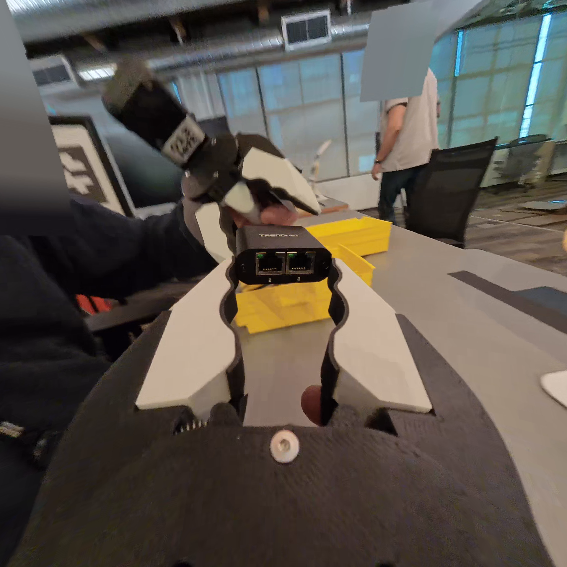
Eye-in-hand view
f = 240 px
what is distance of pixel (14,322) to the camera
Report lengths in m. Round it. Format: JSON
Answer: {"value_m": 0.26}
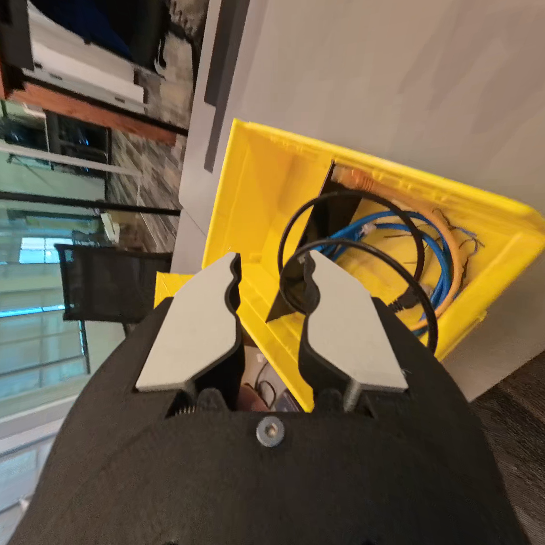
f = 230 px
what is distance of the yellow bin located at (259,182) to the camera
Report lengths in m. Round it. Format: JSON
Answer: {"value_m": 0.33}
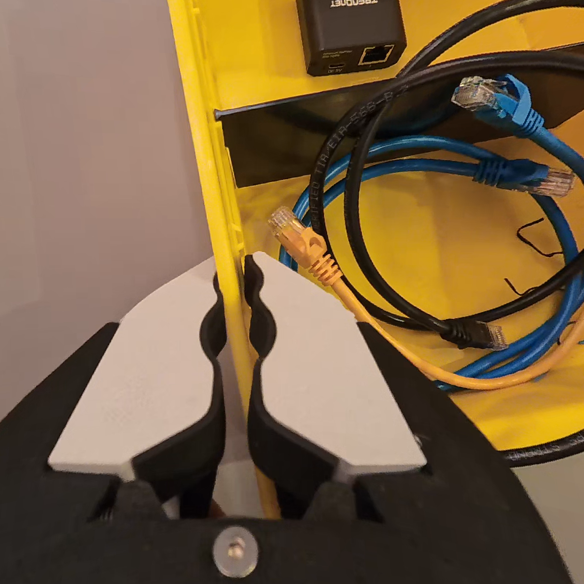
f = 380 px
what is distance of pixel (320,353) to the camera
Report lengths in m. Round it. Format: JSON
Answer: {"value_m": 0.09}
